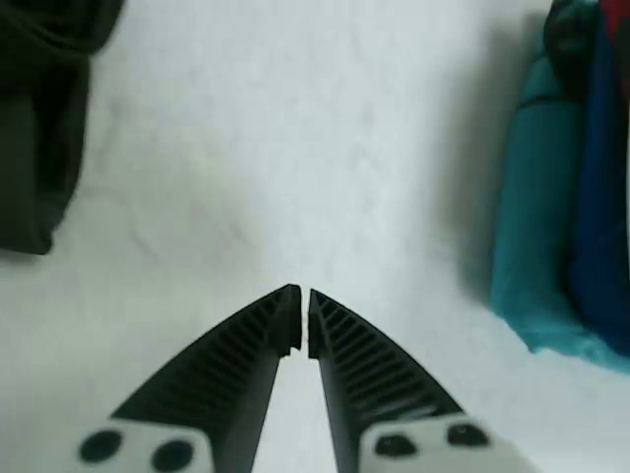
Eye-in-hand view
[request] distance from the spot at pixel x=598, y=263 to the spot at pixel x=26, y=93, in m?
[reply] Approximately 0.204 m
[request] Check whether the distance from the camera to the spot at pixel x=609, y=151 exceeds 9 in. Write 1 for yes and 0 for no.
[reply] 0
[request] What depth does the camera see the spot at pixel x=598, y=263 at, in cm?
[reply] Approximately 14.3 cm
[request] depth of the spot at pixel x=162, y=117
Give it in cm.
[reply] Approximately 17.0 cm
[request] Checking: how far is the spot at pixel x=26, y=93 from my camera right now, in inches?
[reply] Approximately 6.2 in
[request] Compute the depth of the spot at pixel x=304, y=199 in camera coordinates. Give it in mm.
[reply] Approximately 174 mm
